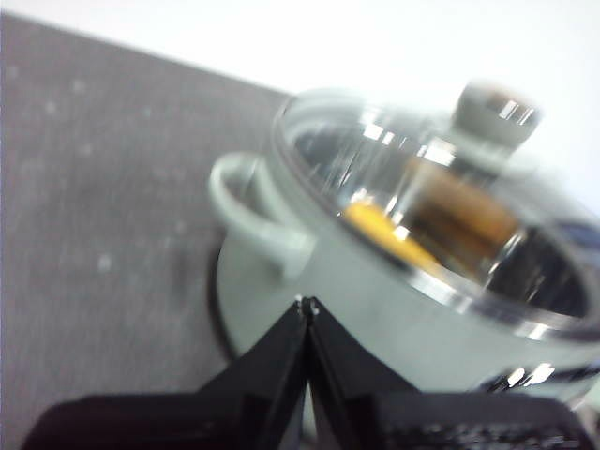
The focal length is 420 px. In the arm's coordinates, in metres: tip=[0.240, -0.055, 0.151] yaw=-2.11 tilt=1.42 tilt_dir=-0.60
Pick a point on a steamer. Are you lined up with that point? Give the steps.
Steamer: pixel (376, 291)
Going straight down, the gripper lands: below the image
Gap right in the image ≈ 0.038 m
Gap up in the image ≈ 0.045 m
Image right, in the arm's axes = (cos(yaw), sin(yaw)) = (cos(-2.11), sin(-2.11)) = (-0.513, -0.858)
Image up, in the arm's axes = (-sin(yaw), cos(yaw)) = (0.858, -0.513)
Move = gap right × image right + gap up × image up = 0.038 × (-0.513, -0.858) + 0.045 × (0.858, -0.513) = (0.019, -0.056) m
Goal = tip + move = (0.240, -0.055) + (0.019, -0.056) = (0.259, -0.111) m
Length of the move = √(0.019² + (-0.056)²) = 0.059 m
Lined up (within 0.02 m)? 0.059 ≥ 0.02, so no
